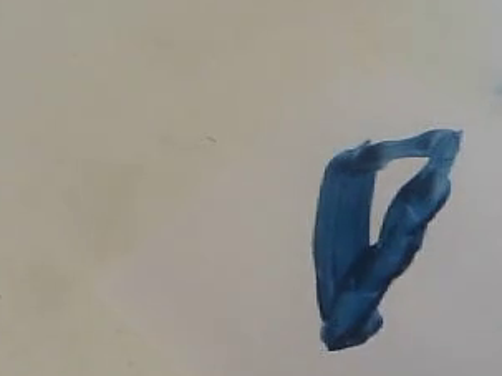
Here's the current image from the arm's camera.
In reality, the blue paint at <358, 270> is 0.055 metres wide.
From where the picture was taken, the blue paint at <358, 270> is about 0.389 metres away.
